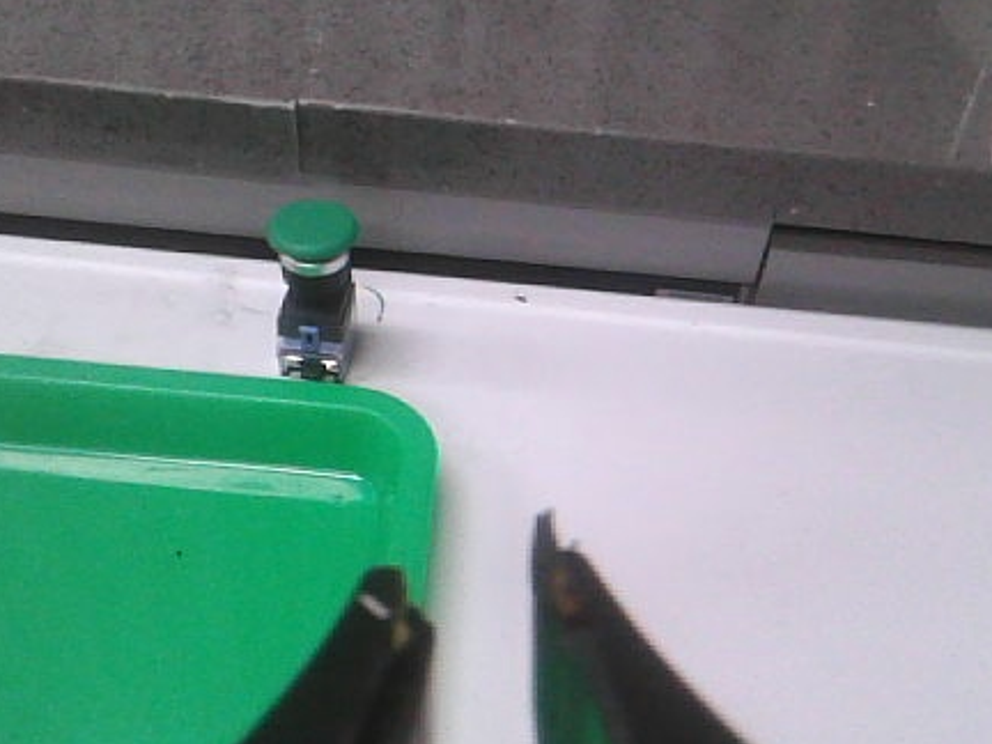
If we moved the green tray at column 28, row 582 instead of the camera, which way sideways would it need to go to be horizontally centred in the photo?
right

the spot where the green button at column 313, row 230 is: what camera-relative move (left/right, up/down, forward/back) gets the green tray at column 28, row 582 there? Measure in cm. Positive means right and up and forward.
(9.7, 13.4, 5.3)

